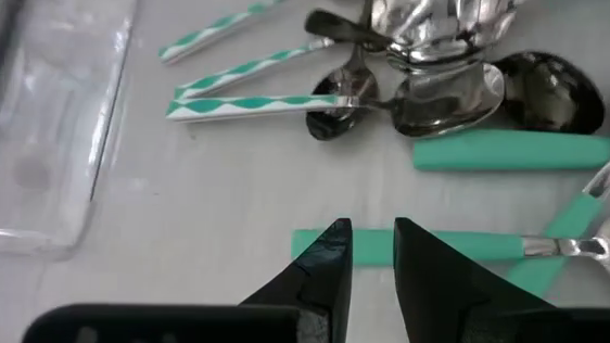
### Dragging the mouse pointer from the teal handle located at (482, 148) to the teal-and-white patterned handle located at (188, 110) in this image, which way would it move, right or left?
left

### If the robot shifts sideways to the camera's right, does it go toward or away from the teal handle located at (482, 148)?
toward

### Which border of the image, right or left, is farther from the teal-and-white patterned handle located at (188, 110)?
right

